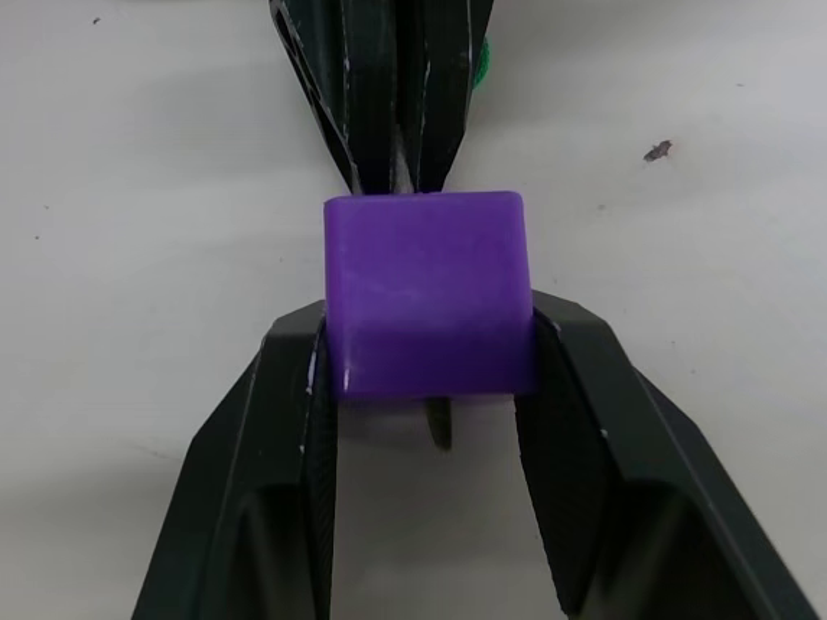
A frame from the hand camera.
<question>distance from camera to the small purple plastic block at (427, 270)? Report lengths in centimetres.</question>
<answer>It's about 7.9cm away.</answer>
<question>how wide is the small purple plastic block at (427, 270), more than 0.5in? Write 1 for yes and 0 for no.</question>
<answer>1</answer>
